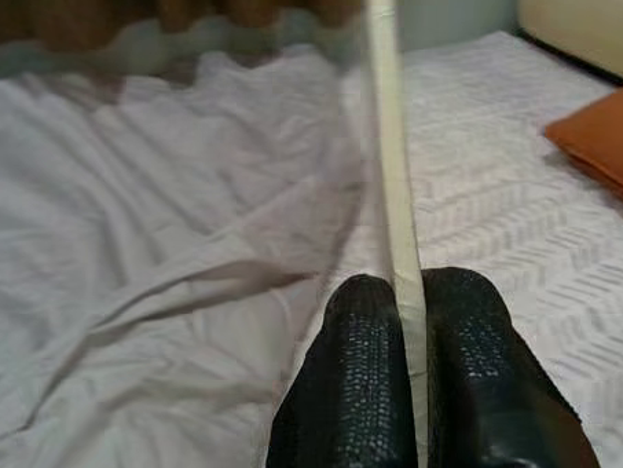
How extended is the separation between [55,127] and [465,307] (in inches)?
36.51

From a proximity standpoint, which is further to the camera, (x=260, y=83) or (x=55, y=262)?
(x=260, y=83)

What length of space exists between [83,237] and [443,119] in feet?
1.762

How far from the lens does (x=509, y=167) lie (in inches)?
28.47

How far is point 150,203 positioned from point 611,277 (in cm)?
52.4

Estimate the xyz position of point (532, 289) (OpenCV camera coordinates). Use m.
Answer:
(0.219, 0.055, 0.531)

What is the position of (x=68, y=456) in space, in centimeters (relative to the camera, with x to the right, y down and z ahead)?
(-15.4, 14.1, 36.4)

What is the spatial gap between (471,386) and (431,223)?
1.954 ft

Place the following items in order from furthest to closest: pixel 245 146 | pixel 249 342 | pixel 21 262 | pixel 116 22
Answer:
pixel 116 22 → pixel 245 146 → pixel 21 262 → pixel 249 342

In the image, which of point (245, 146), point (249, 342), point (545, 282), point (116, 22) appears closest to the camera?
point (249, 342)

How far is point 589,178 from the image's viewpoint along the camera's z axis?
0.675 metres

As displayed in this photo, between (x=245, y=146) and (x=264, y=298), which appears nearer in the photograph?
(x=264, y=298)

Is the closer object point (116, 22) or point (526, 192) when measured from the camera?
point (526, 192)

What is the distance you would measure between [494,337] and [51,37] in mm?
962

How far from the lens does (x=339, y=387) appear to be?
0.213 feet

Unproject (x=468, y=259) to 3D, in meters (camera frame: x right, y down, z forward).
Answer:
(0.168, 0.028, 0.584)

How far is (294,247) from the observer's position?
0.532m

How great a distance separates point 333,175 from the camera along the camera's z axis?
60.6 centimetres

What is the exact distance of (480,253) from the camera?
587 millimetres

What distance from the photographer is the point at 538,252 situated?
57.5 cm

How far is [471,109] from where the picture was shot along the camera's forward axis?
0.875 m

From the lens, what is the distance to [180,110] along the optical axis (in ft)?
2.946

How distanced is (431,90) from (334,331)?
0.937 meters
